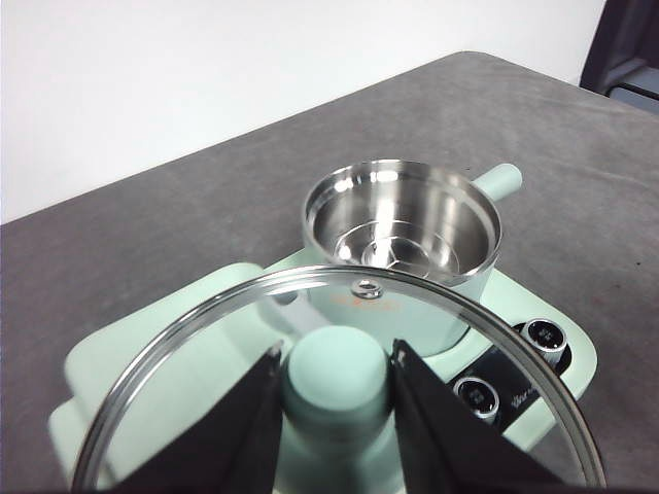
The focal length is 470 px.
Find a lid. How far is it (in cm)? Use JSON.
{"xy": [303, 381], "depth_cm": 11.5}
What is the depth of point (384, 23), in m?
0.808
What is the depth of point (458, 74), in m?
0.898
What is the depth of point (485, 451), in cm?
7.4
